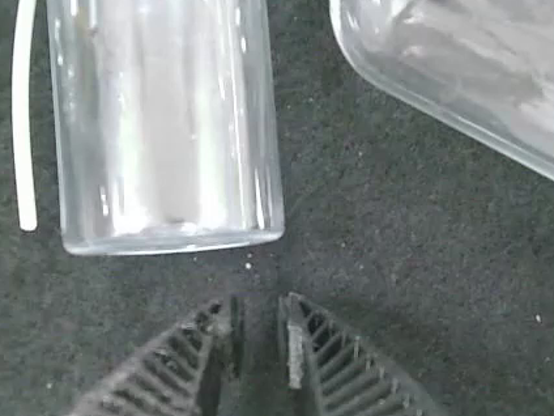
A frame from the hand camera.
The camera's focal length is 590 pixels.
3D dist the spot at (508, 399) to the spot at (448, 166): 5.5 centimetres
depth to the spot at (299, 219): 13.5 centimetres
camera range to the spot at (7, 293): 13.3 centimetres
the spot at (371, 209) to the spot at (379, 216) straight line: 0.2 centimetres
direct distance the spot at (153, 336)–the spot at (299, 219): 4.2 centimetres
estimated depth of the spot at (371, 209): 13.5 centimetres
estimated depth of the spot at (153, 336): 13.2 centimetres
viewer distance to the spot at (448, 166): 13.7 centimetres
